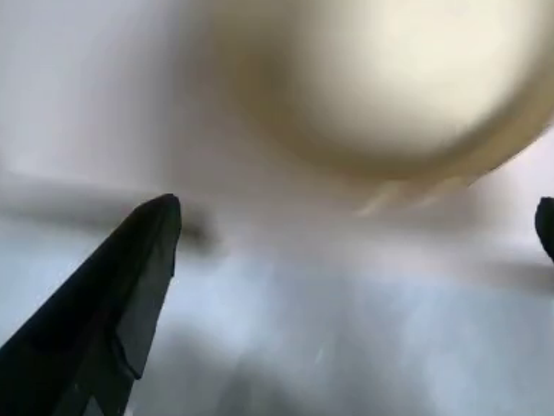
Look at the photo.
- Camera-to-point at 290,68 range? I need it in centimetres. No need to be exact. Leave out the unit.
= 24
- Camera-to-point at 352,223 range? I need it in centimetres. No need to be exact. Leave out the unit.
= 23
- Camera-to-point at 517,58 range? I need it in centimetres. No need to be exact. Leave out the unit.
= 21
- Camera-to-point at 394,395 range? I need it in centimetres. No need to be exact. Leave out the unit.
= 56
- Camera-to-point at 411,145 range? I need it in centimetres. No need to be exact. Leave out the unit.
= 22
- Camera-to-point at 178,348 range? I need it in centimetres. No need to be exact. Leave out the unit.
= 65
